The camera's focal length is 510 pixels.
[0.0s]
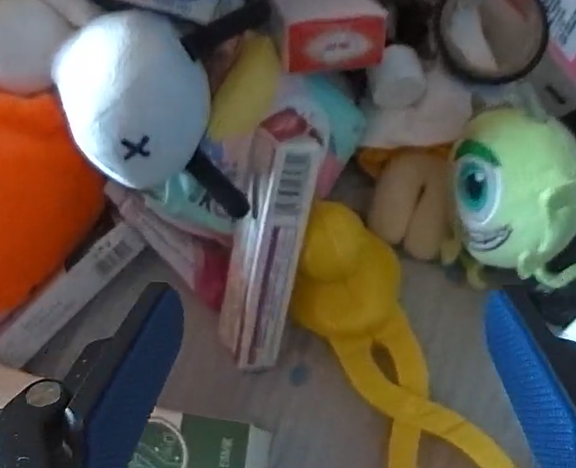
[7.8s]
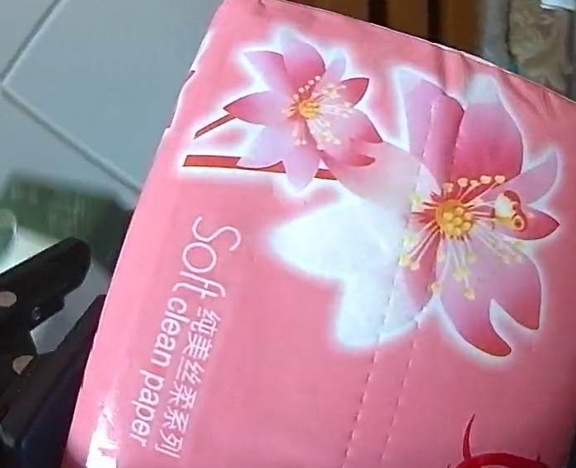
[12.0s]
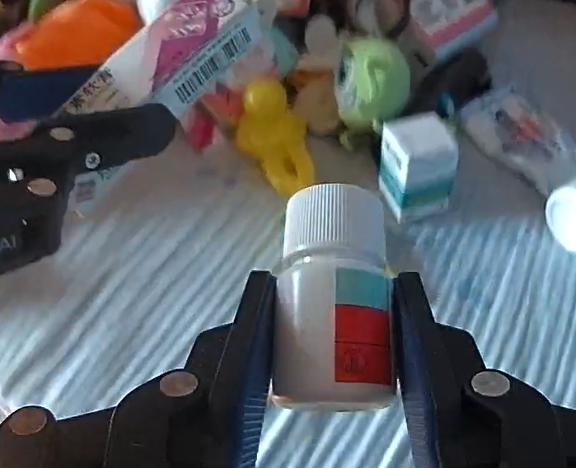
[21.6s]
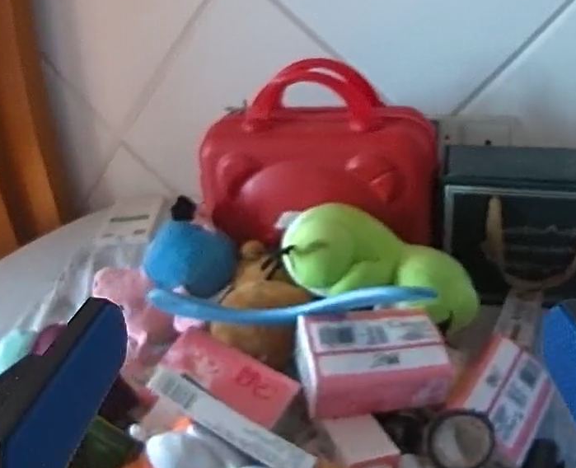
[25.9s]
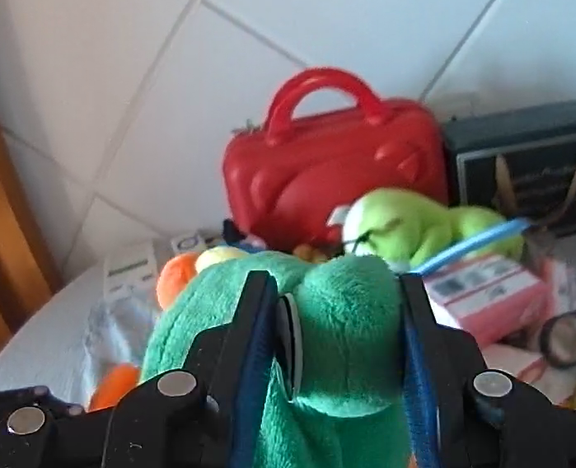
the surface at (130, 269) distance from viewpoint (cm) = 88.8
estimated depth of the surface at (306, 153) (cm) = 62.9
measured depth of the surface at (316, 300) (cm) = 11.5
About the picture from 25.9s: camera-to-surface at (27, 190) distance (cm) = 93.7
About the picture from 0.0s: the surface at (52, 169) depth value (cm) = 20.7
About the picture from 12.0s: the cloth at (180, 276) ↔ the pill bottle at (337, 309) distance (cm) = 22.6
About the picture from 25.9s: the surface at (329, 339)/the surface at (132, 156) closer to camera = surface at (329, 339)
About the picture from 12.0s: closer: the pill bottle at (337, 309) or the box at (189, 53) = pill bottle
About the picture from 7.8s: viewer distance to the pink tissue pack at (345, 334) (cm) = 8.2
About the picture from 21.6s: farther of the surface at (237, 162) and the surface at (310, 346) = surface at (237, 162)
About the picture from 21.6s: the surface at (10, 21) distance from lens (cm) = 78.0
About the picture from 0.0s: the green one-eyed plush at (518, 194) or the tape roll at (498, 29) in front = green one-eyed plush
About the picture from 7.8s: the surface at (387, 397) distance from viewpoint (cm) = 8.0
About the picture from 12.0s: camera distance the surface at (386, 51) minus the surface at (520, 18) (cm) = -16.7
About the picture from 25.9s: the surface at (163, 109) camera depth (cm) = 85.5
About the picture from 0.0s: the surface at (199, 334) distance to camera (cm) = 24.2
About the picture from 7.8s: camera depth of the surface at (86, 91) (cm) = 78.3
